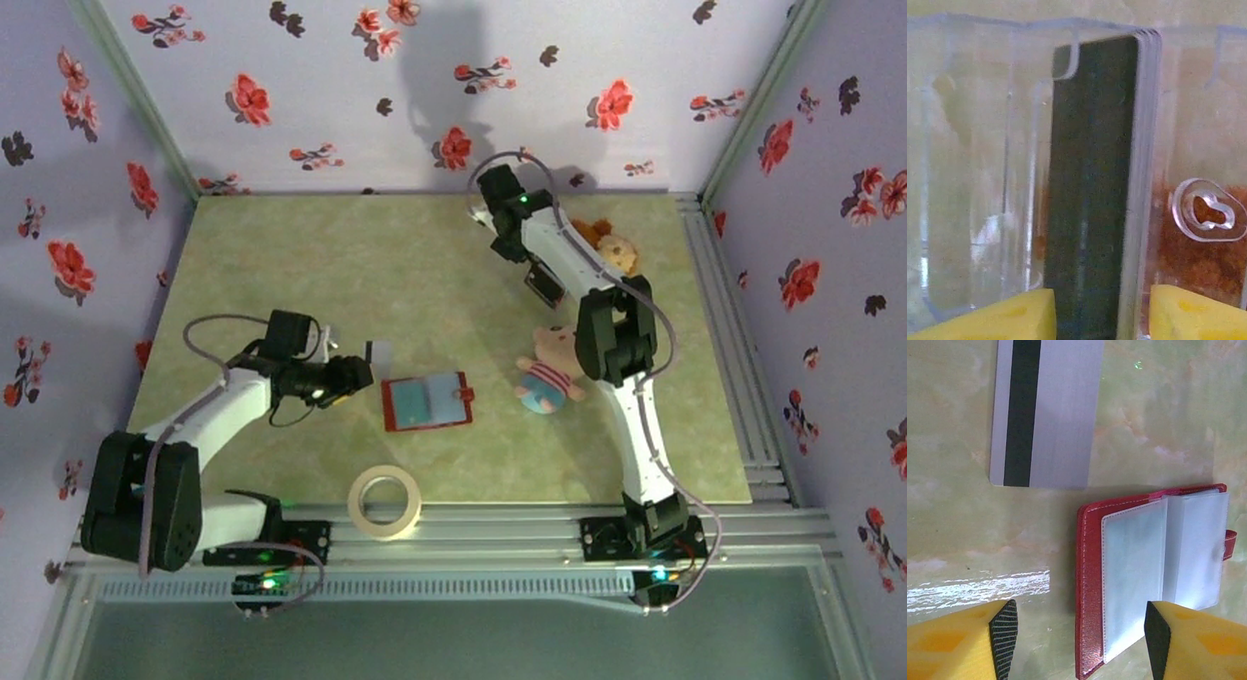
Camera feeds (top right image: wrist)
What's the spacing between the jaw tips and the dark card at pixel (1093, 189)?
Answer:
30 millimetres
